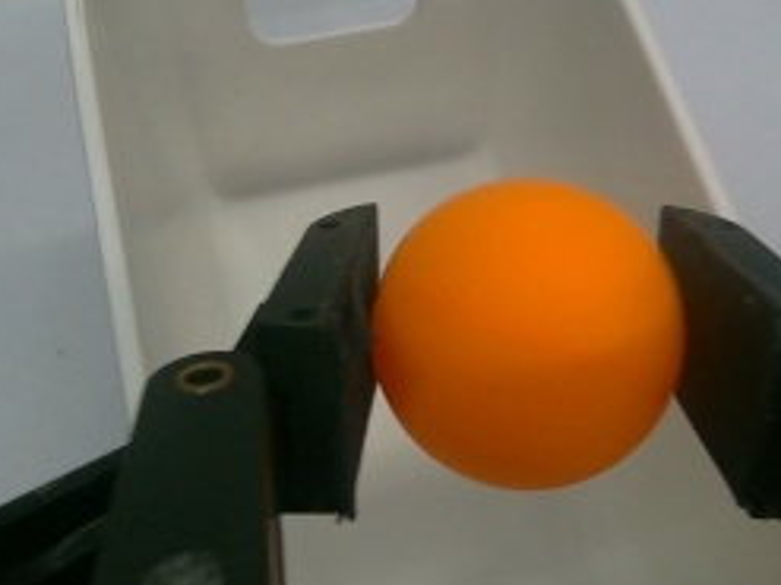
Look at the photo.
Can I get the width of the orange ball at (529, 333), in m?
Roughly 0.041 metres.

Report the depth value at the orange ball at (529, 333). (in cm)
Roughly 8.2 centimetres.

